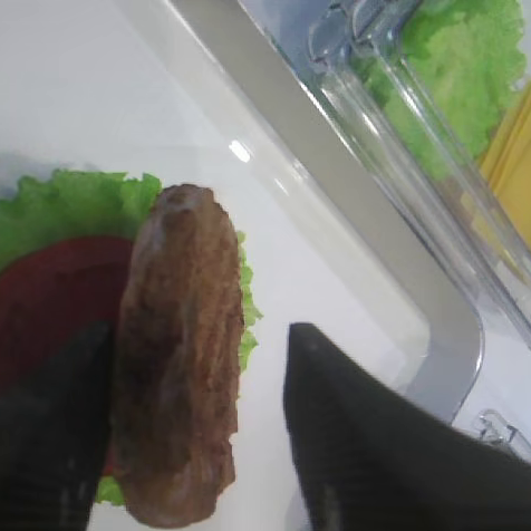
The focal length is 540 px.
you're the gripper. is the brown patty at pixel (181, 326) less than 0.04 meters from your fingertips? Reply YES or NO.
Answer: YES
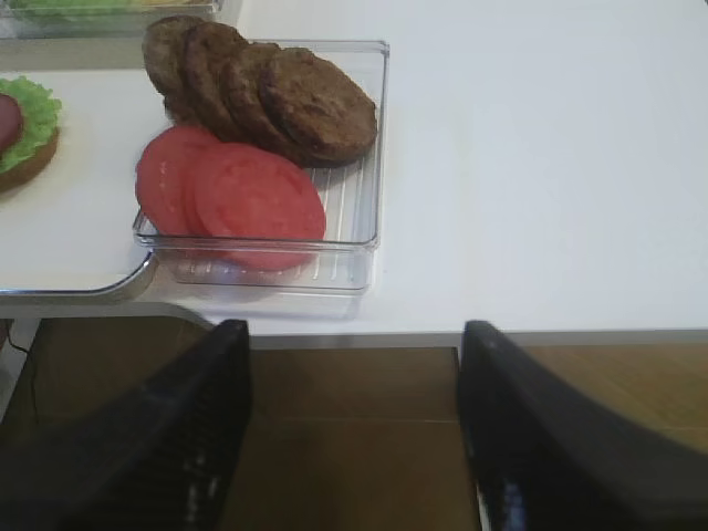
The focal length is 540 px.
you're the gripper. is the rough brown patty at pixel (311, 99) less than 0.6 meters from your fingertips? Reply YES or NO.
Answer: YES
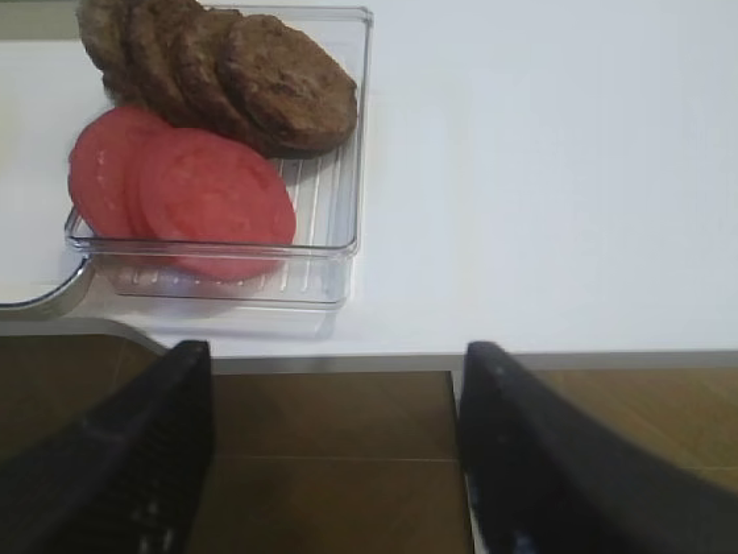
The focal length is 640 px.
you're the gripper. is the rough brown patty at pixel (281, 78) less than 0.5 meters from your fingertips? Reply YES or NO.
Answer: YES
